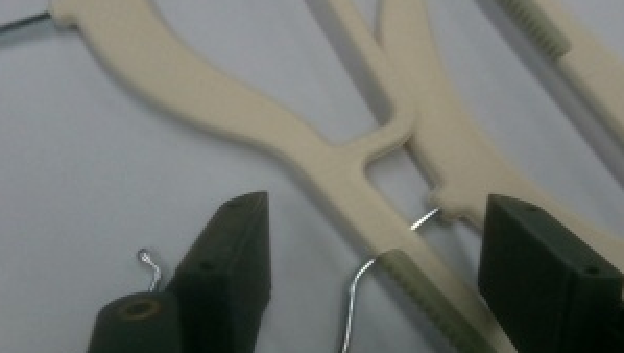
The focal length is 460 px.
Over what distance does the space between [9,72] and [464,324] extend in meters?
0.136

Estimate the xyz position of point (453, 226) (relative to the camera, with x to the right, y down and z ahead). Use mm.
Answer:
(37, 13, 114)

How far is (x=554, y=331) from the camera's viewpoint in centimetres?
6.6

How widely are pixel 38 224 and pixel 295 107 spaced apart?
0.071 metres

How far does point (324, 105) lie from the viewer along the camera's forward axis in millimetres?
127

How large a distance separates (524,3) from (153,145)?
121 millimetres

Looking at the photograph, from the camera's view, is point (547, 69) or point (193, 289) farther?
point (547, 69)

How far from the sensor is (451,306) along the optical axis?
0.341 ft

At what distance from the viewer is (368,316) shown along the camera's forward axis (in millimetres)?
106

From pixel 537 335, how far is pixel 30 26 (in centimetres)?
15.0

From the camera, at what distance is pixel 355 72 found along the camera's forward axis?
13.2 cm

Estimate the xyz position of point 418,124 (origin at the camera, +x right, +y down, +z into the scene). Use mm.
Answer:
(29, -14, 124)

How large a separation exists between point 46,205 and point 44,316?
2.7cm

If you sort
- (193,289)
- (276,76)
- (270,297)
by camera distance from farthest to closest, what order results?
(276,76) > (270,297) > (193,289)

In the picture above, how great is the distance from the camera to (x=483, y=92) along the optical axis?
0.130 metres

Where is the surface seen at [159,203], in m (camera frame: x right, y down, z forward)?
(-0.038, 0.007, 0.116)

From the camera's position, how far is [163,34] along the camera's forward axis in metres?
0.133

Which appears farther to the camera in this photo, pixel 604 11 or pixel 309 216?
pixel 604 11

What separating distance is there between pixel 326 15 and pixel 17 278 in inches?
4.22

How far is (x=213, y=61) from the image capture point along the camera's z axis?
0.132m

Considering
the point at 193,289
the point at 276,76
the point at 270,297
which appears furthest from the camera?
the point at 276,76

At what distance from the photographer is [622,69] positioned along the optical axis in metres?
0.134

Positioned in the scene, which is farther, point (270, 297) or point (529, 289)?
point (270, 297)
